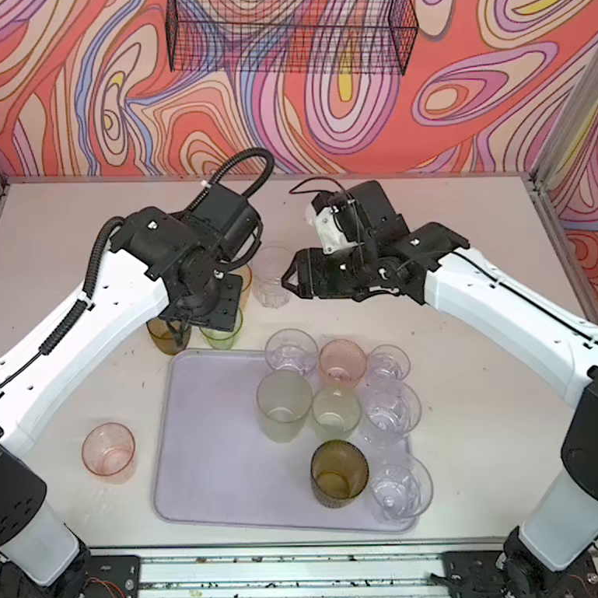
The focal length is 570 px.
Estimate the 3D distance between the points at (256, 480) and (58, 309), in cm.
48.7
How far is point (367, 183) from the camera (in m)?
0.669
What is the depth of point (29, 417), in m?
0.437
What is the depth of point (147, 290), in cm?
49.1
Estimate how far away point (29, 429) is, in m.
0.444
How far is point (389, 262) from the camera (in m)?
0.613
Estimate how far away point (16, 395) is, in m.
0.436
